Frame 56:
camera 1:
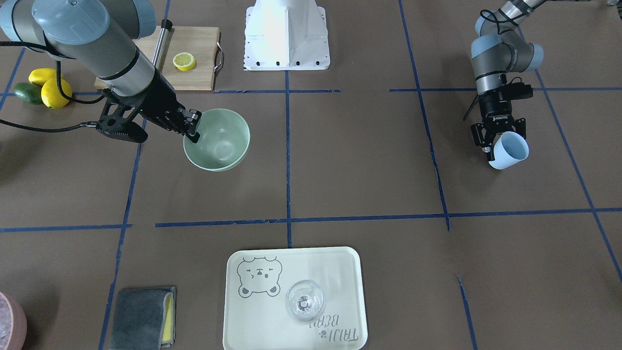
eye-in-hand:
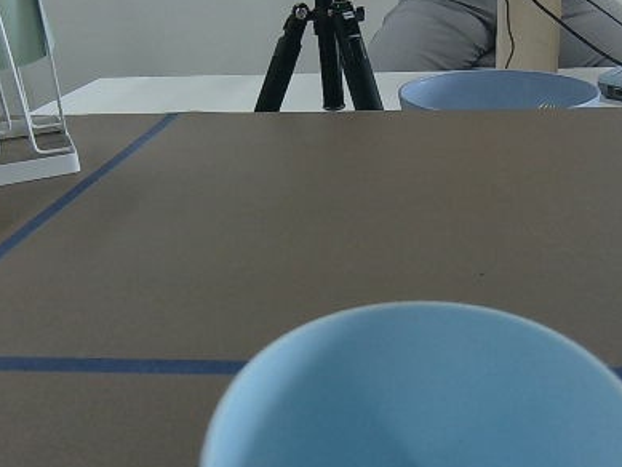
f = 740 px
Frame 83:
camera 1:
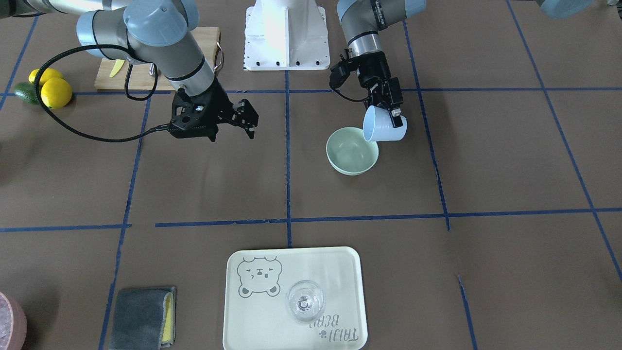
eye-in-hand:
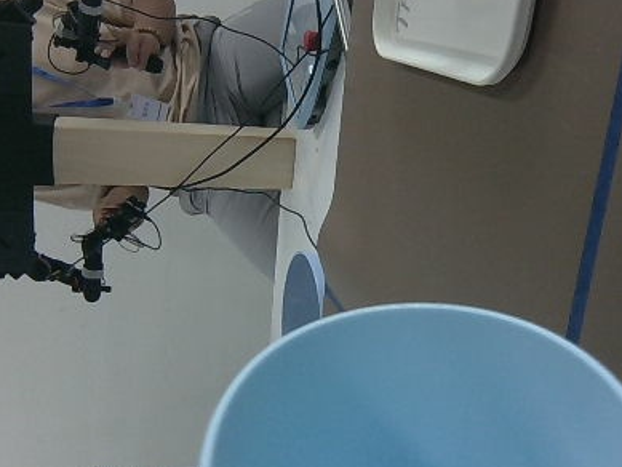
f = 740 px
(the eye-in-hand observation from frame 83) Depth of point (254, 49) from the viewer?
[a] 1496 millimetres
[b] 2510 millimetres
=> a
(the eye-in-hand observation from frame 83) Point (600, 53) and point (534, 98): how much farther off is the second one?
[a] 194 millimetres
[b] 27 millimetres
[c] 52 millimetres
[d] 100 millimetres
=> c
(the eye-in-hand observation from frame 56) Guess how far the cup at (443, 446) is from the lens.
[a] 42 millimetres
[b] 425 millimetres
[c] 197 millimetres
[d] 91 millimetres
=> c
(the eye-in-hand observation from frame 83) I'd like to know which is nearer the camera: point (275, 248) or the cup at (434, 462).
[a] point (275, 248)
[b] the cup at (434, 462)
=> b
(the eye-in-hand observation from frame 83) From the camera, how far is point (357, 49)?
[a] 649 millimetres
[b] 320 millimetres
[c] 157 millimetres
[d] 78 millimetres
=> a
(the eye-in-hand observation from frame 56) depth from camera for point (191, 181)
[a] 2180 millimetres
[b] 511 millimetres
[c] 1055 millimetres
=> b
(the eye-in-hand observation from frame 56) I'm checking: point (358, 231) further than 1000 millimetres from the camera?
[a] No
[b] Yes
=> a
